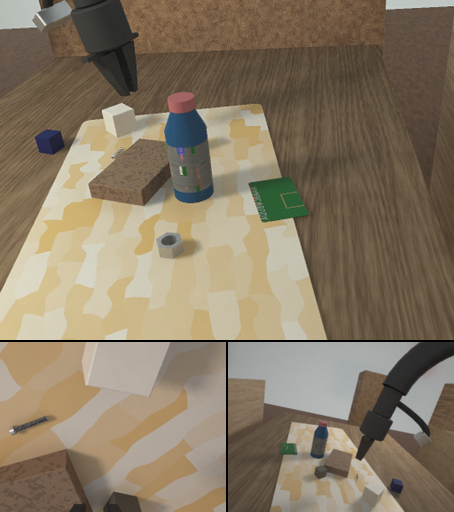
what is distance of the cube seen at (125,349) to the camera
The range from the camera to the cube seen at (125,349) is 0.139m.
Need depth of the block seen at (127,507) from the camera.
The block seen at (127,507) has a depth from the camera of 0.238m.
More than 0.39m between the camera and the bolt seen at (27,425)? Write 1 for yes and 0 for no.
0
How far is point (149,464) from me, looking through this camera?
Judging by eye, point (149,464) is 0.236m from the camera.
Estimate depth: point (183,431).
The camera is separated from point (183,431) by 0.221m.
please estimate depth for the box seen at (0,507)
Relative to the camera, the box seen at (0,507) sits at a depth of 0.208m.
